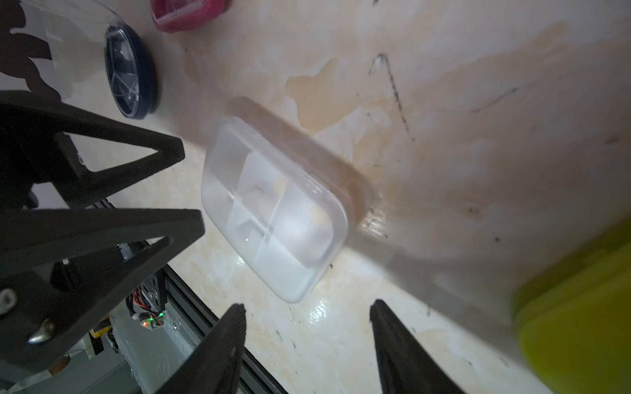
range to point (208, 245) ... 8.2 inches
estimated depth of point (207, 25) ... 5.7 inches
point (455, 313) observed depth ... 3.8 inches
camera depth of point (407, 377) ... 2.8 inches
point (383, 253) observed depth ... 4.3 inches
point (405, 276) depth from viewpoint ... 4.1 inches
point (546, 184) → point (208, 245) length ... 8.9 inches
